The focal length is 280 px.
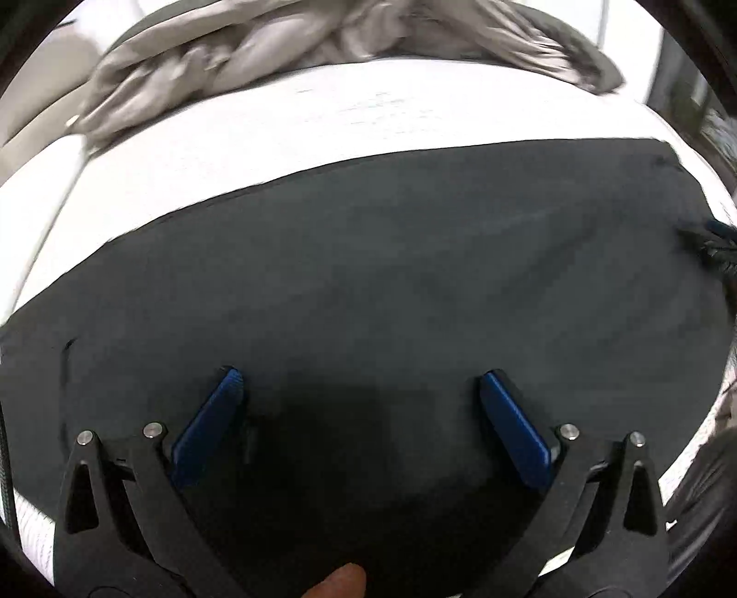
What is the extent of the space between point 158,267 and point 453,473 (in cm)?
20.5

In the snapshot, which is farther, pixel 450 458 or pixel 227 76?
pixel 227 76

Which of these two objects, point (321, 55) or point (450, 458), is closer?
point (450, 458)

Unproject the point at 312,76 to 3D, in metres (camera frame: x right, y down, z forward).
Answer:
(-0.089, -0.406, 0.407)

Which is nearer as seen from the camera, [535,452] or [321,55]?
[535,452]

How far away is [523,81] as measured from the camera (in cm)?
41.8

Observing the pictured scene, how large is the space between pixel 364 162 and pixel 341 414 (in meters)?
0.17

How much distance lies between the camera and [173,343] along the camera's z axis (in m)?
0.13

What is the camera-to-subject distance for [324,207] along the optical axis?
167mm

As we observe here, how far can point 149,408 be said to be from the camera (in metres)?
0.11

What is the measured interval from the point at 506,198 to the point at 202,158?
1.007 feet

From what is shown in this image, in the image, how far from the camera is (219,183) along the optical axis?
0.744 feet

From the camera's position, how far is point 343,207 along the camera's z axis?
0.17 meters

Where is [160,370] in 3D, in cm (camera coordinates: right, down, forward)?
(-10.5, 3.9, 11.9)

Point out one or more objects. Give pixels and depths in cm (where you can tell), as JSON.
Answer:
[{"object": "white mattress", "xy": [276, 137], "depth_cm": 26.8}, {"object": "crumpled grey blanket", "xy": [322, 41]}]

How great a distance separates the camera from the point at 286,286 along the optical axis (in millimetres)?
139

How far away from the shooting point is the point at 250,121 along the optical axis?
0.31 m

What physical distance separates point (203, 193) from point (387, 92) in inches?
11.60
